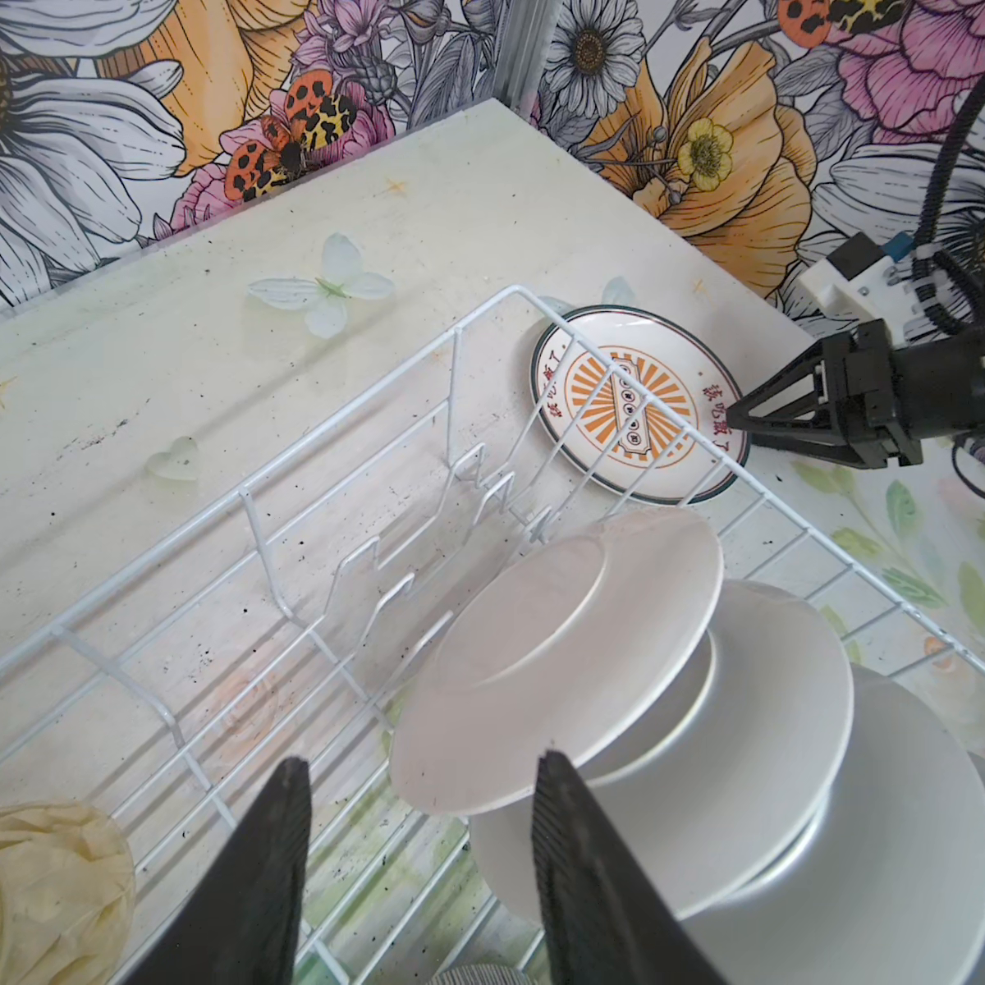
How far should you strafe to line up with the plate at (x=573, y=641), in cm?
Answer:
The left/right gap between the gripper fingers and the plate at (x=573, y=641) measures 5.8 cm to the right.
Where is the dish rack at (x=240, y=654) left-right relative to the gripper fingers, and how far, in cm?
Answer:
I need to move sideways to line up with the dish rack, and the move is 10.5 cm to the left.
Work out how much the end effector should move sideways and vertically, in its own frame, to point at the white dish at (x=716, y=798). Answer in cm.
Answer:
To line the gripper up with the white dish at (x=716, y=798) in its own frame, it should move 9.8 cm to the right and 8.3 cm down.
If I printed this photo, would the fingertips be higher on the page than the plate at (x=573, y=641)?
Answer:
No.
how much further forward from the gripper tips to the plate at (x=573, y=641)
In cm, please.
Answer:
Looking down the gripper's axis, the fingertips are behind the plate at (x=573, y=641) by 9.9 cm.
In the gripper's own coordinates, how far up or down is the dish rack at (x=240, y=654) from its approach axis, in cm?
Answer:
The up/down move of the end effector in its own frame that lines it up with the dish rack at (x=240, y=654) is 14.5 cm down.
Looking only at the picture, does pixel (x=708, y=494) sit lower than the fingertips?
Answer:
No.
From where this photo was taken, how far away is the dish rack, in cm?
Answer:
Measured from the camera, the dish rack is 32.3 cm away.
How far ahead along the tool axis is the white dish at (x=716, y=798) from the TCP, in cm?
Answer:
The white dish at (x=716, y=798) lies ahead of the gripper tips, along the gripper axis, by 5.6 cm.
